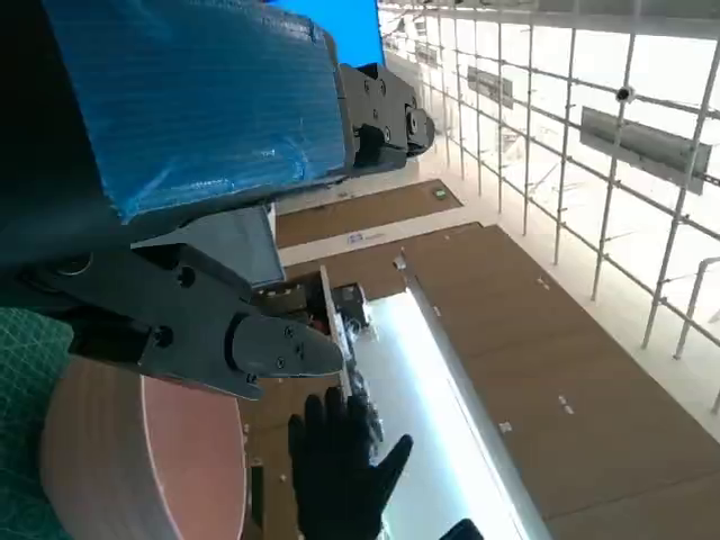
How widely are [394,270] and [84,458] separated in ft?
11.048

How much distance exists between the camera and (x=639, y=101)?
280.1cm

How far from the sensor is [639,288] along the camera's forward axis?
3.013 m

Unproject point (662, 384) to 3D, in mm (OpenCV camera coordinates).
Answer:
(1662, 610, 2392)

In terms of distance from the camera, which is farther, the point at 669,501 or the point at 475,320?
the point at 475,320

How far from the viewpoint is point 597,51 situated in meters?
3.023

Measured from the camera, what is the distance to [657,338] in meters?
2.673

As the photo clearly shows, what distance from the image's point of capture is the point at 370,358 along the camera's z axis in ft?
9.667

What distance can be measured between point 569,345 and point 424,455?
1083mm

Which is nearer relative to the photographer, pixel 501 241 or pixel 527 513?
pixel 527 513

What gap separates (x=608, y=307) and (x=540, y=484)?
1.478 metres

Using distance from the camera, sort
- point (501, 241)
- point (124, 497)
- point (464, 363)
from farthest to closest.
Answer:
point (501, 241), point (464, 363), point (124, 497)

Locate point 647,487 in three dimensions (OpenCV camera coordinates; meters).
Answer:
(1.256, 0.935, 1.899)

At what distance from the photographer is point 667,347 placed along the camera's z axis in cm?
260.8

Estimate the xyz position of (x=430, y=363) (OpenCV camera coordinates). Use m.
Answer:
(0.462, 0.588, 2.849)

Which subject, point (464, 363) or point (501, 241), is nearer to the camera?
point (464, 363)

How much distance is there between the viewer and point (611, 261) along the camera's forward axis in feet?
10.456

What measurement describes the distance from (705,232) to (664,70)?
987mm

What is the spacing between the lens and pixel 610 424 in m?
2.165

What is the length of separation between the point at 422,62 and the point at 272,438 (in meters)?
4.662

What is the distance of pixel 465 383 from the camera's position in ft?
8.308

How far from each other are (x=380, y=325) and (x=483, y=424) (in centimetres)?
109.3

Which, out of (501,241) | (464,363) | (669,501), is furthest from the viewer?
(501,241)
